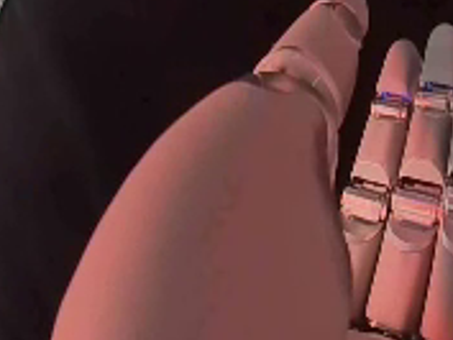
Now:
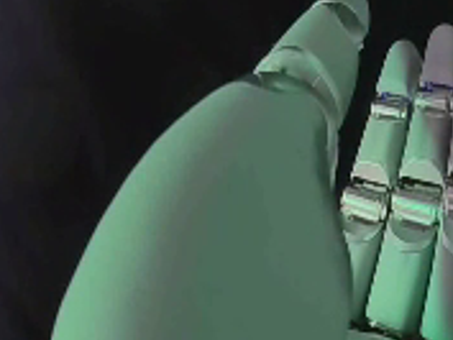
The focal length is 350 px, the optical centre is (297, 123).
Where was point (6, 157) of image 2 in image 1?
[6, 183]
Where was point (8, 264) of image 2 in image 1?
[5, 290]
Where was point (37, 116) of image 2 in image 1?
[38, 145]
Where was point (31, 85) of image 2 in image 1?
[34, 114]
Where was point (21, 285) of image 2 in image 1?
[18, 312]
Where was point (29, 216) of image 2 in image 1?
[27, 244]
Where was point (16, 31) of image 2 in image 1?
[20, 57]
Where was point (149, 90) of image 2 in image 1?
[151, 130]
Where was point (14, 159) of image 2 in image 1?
[14, 186]
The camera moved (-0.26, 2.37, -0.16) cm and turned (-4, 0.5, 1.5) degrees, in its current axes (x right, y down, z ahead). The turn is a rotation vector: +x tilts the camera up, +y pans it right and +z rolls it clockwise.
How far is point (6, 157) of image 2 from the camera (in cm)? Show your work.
Match in image 1: (6, 183)
Lens distortion: too large to triangulate
Estimated depth ≈ 70.8 cm
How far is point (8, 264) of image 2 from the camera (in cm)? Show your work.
Match in image 1: (5, 290)
Lens distortion: too large to triangulate
Estimated depth ≈ 63.9 cm
